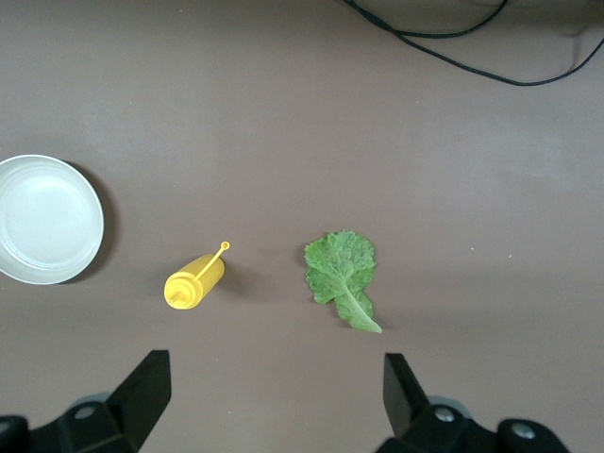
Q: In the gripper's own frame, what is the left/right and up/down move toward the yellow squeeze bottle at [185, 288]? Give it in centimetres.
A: Go 12.9 cm left and 4.4 cm down.
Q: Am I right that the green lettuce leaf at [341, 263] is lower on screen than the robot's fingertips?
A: No.
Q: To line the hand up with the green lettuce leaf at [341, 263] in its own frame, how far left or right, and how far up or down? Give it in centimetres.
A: The gripper should go 7.2 cm right and 4.3 cm down.
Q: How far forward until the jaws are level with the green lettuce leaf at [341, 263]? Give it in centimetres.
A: 40.3 cm ahead.
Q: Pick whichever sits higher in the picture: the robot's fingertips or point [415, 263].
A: In the picture, point [415, 263] appears higher than the robot's fingertips.
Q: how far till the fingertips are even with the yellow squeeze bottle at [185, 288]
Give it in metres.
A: About 0.270 m.
